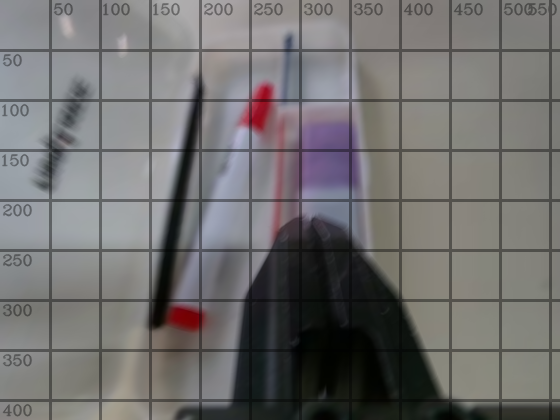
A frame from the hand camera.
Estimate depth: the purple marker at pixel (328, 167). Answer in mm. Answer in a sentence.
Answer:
In camera coordinates, the purple marker at pixel (328, 167) has a depth of 146 millimetres.
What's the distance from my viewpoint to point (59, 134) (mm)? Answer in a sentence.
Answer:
In this image, the depth of point (59, 134) is roughly 136 millimetres.
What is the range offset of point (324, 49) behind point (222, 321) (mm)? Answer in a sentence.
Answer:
The camera's distance to point (324, 49) is greater than its distance to point (222, 321) by 60 millimetres.
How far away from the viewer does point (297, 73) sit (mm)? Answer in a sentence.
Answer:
Point (297, 73) lies at roughly 194 millimetres from the camera.
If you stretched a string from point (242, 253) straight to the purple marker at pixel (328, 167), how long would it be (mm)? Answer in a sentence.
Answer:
The purple marker at pixel (328, 167) lies at a distance from point (242, 253) of about 52 millimetres.
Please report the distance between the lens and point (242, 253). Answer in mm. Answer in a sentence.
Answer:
Point (242, 253) lies at roughly 150 millimetres from the camera.
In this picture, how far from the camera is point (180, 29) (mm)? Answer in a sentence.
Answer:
Relative to the camera, point (180, 29) sits at a depth of 202 millimetres.
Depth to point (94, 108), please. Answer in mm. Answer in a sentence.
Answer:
The depth of point (94, 108) is 150 millimetres.
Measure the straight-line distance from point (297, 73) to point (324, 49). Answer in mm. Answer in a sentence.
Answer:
The real-world distance between point (297, 73) and point (324, 49) is approximately 23 millimetres.
